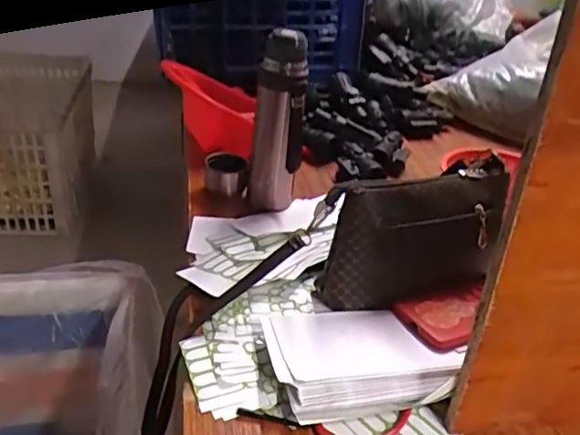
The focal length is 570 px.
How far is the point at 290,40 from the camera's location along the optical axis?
724mm

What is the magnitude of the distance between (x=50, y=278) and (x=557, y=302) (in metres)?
0.818

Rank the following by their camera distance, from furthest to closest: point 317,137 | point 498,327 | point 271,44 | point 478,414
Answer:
point 317,137, point 271,44, point 478,414, point 498,327

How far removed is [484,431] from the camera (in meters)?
0.517

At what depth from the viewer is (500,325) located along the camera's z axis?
1.513 ft

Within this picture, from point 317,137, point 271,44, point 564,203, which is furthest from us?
point 317,137

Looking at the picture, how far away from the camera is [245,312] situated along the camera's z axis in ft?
2.060

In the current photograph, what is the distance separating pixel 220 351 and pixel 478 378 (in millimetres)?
244

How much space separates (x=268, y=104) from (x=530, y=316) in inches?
16.83

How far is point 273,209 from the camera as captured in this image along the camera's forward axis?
851 millimetres

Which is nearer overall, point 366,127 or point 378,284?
point 378,284

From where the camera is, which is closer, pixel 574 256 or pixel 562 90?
pixel 562 90

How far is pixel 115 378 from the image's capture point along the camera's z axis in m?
0.827

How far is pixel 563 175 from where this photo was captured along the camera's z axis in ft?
1.327

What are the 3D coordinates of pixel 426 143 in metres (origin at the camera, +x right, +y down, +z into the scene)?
(0.274, -0.148, 1.150)

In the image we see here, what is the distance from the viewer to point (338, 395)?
510mm

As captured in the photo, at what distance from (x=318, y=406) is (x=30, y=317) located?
66.0cm

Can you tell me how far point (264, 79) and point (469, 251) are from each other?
1.193 feet

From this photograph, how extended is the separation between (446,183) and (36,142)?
1589 millimetres

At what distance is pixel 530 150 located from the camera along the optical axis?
15.39 inches

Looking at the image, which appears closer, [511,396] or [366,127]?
[511,396]

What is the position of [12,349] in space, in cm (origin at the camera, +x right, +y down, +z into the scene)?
(-49.1, 23.3, 101.1)

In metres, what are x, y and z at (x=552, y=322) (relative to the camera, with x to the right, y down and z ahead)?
(0.215, 0.086, 0.468)
